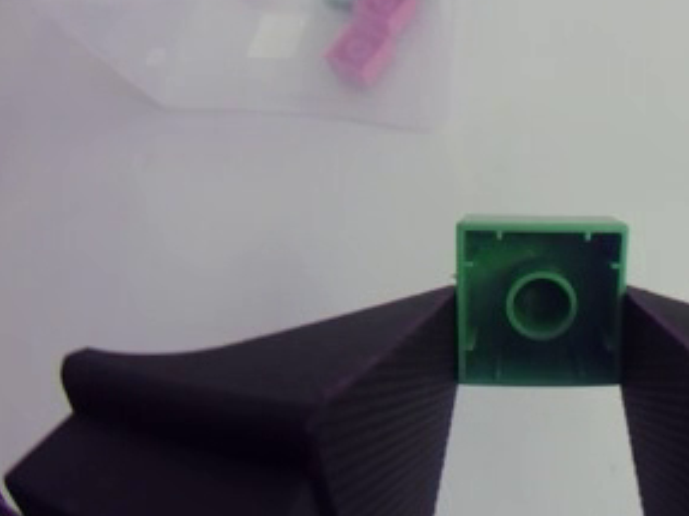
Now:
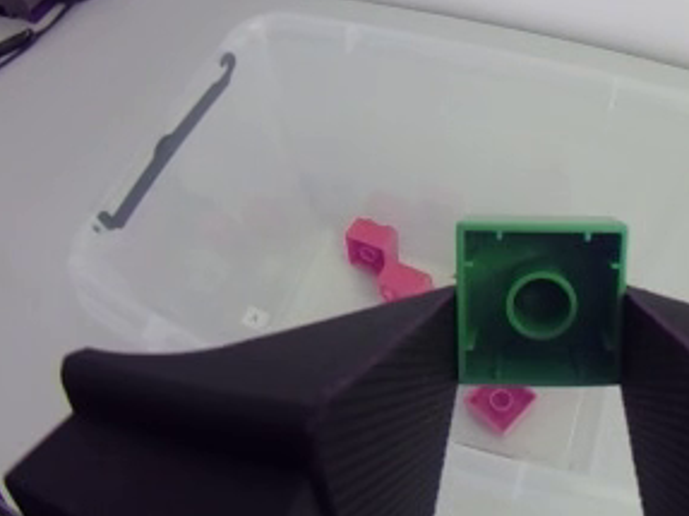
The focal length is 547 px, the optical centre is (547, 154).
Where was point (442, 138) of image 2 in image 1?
out of view
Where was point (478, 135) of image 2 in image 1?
out of view
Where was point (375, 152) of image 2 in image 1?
out of view
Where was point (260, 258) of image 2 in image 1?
out of view
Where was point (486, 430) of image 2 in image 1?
[357, 92]
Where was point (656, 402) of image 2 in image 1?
on the gripper
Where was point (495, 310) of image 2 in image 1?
on the gripper
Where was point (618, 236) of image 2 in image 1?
on the gripper
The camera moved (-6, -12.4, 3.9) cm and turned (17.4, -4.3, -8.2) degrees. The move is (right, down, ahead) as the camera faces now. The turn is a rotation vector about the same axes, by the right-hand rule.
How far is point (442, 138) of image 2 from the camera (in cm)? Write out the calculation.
Match in image 1: out of view, so can't triangulate
Estimated depth ≈ 30.3 cm
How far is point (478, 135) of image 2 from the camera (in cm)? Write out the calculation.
Match in image 1: out of view, so can't triangulate
Estimated depth ≈ 29.6 cm
